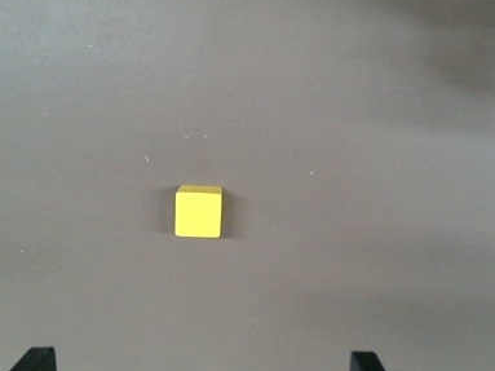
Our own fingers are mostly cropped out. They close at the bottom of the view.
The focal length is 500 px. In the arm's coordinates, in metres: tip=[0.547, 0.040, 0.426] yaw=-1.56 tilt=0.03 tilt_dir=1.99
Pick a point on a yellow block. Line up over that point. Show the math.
Yellow block: at (199, 204)
Going straight down, the gripper lands at: (239, 185)
Gap right in the image ≈ -0.042 m
Gap up in the image ≈ -0.015 m
Image right, in the arm's axes = (cos(yaw), sin(yaw)) = (cos(-1.56), sin(-1.56)) = (0.011, -1.000)
Image up, in the arm's axes = (-sin(yaw), cos(yaw)) = (1.000, 0.011)
Move = gap right · image right + gap up · image up = -0.042 · (0.011, -1.000) + (-0.015) · (1.000, 0.011) = (-0.015, 0.042) m
Target = tip + move = (0.547, 0.040) + (-0.015, 0.042) = (0.532, 0.082) m
Length of the move = √((-0.015)² + 0.042²) = 0.045 m
Lined up to begin with (within 0.02 m)? 0.045 ≥ 0.02, so no
